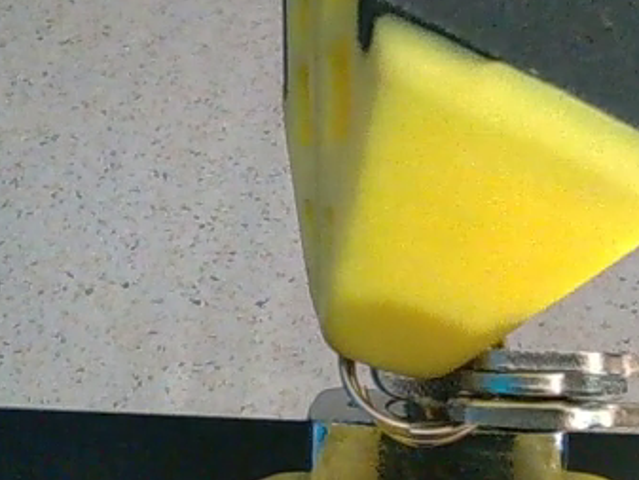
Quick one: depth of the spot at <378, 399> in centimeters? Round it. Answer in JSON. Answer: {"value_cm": 8}
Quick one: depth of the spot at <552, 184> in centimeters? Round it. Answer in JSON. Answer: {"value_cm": 6}
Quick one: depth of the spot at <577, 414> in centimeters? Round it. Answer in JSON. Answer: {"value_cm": 8}
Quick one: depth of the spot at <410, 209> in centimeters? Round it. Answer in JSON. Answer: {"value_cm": 6}
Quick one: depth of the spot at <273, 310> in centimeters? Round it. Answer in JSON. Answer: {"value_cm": 38}
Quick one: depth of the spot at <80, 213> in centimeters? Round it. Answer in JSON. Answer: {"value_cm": 41}
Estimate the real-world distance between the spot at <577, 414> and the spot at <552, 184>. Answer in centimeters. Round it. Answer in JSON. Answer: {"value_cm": 3}
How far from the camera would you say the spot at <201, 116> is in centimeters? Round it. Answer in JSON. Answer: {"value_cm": 46}
